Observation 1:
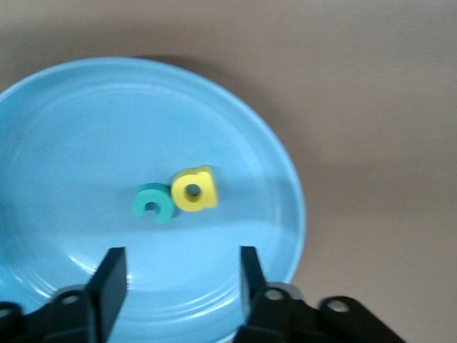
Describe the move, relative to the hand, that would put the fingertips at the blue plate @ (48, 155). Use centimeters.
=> Left 8.1 centimetres, up 4.5 centimetres and forward 4.4 centimetres
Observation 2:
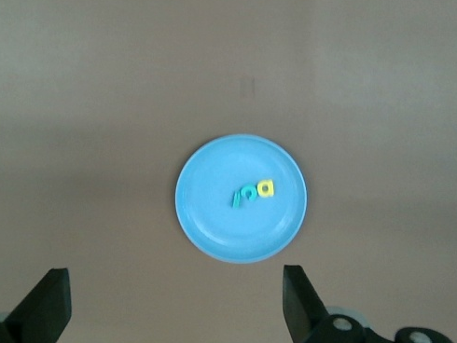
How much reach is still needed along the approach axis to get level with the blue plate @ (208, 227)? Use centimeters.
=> About 39.7 centimetres
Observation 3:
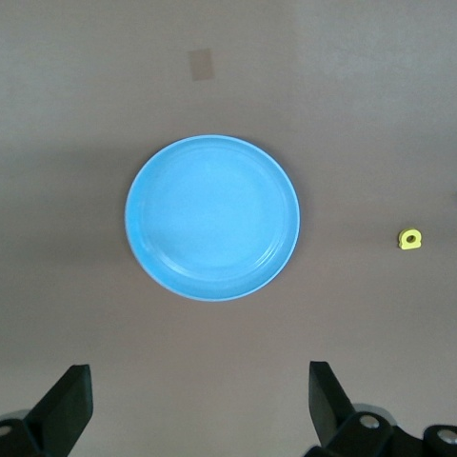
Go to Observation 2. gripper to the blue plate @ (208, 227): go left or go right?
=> Right
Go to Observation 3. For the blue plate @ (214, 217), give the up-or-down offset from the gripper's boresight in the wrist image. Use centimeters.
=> Up 5.6 centimetres
